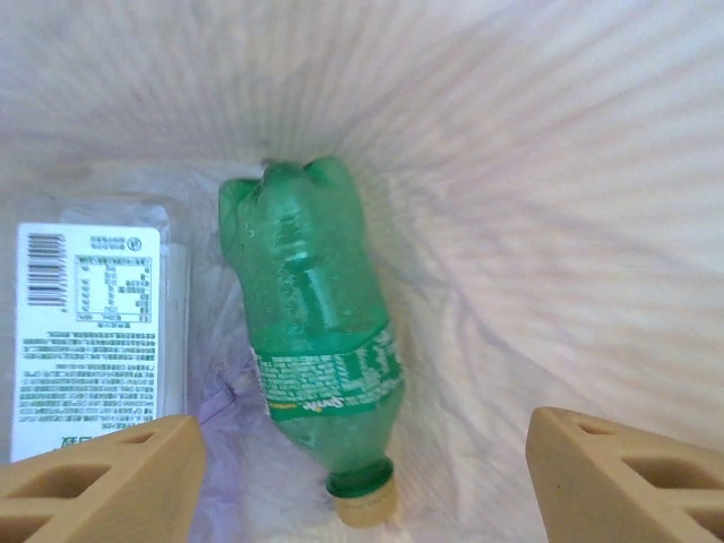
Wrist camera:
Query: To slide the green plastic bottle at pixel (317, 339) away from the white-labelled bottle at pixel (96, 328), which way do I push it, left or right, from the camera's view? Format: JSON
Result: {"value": "right"}
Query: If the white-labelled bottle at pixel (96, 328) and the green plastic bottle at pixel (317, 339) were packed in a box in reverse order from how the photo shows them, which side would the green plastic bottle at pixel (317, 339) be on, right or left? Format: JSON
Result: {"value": "left"}
